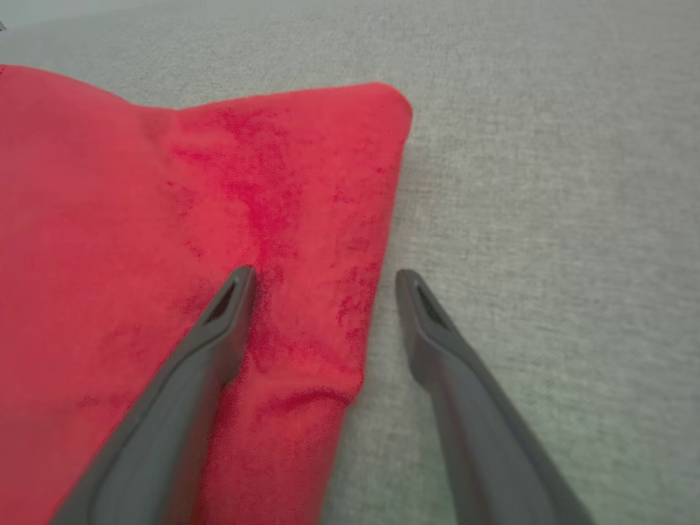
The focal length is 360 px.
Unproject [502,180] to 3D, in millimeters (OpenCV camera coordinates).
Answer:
(51, -28, 123)

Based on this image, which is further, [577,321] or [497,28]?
[497,28]

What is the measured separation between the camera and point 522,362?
9.2 cm

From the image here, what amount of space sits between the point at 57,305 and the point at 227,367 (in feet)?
0.218

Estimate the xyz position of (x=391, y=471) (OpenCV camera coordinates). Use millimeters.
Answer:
(10, 49, 83)

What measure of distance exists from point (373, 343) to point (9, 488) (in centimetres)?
10.1

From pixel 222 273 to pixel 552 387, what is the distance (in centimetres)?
9.6

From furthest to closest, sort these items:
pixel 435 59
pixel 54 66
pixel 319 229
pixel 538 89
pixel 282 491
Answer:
pixel 54 66 > pixel 435 59 > pixel 538 89 > pixel 319 229 > pixel 282 491

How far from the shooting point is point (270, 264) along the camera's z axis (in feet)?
0.353

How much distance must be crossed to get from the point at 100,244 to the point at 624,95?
204mm

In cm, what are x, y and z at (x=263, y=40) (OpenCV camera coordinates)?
(-5.3, -13.5, 21.0)

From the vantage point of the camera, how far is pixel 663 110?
135 mm

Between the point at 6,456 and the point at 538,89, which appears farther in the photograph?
the point at 538,89

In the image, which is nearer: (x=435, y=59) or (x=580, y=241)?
(x=580, y=241)

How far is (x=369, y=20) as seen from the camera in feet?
0.687

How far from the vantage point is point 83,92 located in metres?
0.152

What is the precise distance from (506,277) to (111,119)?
0.538ft

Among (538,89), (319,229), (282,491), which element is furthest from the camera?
(538,89)

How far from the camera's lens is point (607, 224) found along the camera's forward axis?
0.109 m

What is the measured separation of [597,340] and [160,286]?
0.405ft

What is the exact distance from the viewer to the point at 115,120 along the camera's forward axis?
14.1 centimetres

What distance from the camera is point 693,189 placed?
11.3cm

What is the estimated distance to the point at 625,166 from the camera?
121mm
